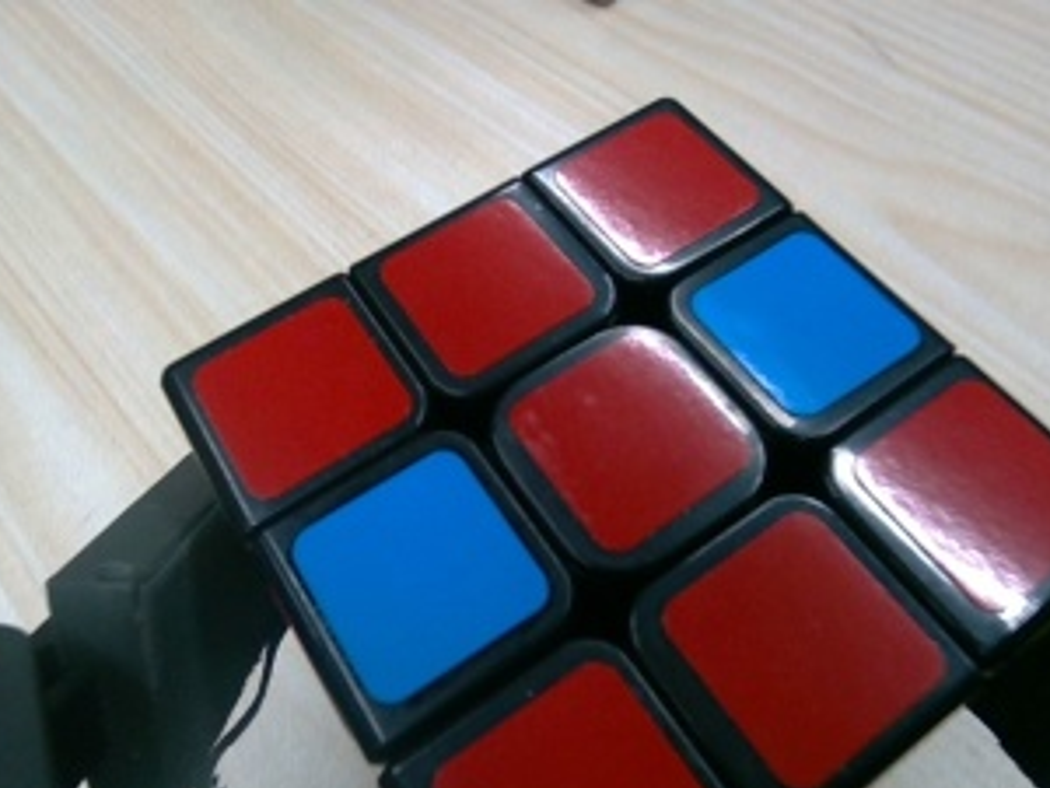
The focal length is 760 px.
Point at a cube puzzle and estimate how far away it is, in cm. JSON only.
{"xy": [663, 523], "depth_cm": 6.1}
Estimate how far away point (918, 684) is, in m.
0.055
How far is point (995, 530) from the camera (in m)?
0.060
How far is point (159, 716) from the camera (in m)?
0.065
